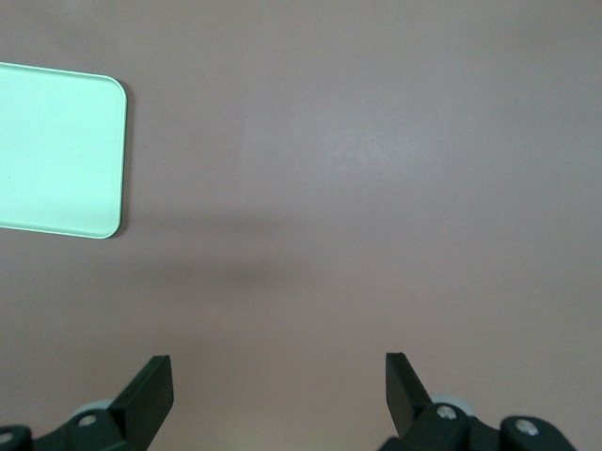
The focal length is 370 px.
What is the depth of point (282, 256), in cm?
62.5
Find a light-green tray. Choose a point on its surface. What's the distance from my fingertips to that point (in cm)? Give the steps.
Where the fingertips would meet: at (279, 359), depth ≈ 16.4 cm
Light-green tray: at (61, 117), depth ≈ 59.1 cm
Ahead = object depth - fingertip depth = 59.1 - 16.4 = 42.7 cm
Right of the fingertips ≈ -38.6 cm
Down from the fingertips ≈ -23.9 cm
Distance = √(ahead² + right² + down²) = √(42.7² + (-38.6)² + (-23.9)²) = 62.3 cm
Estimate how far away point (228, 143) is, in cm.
60.0
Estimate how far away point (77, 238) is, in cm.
62.1
